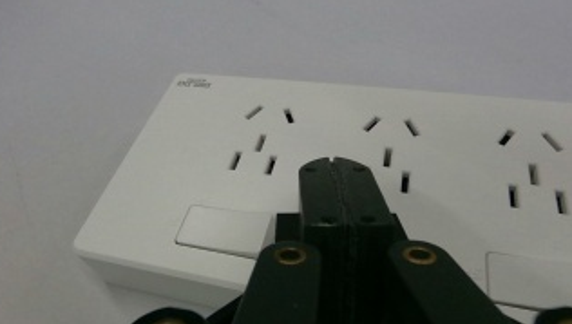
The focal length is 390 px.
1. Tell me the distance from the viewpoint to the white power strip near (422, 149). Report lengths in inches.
That's 5.0 in.
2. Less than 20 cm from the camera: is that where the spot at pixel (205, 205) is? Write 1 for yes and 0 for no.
1
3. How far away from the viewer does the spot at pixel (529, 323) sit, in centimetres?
Maybe 8.9 cm.
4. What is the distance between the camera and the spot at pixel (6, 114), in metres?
About 0.207 m from the camera.
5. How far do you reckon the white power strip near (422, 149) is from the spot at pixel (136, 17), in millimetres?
Roughly 206 mm in a straight line.
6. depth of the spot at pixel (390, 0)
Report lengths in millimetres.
That's 227 mm.
